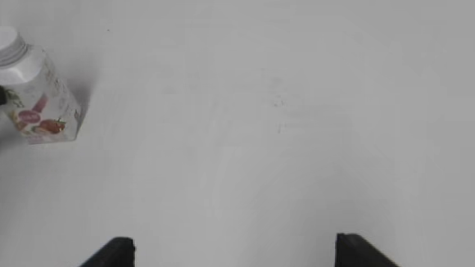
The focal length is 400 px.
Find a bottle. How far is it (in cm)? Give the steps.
Position in the image: (42, 106)
Opposite edges: (7, 99), (52, 63)
Size in the image = sqrt((52 - 7)**2 + (99 - 63)**2) = 58 px
Real size ~ 5.2 cm
Depth = focal length * real size / size in the image = 400 * 5.2 / 58 = 35.9 cm
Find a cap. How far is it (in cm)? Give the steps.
Position in the image: (0, 44)
Opposite edges: (1, 26), (1, 66)
Size in the image = 66 - 26 = 40 px
Real size ~ 3.5 cm
Depth = focal length * real size / size in the image = 400 * 3.5 / 40 = 35.0 cm
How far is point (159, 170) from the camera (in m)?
0.41
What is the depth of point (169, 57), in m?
0.49
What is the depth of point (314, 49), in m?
0.48
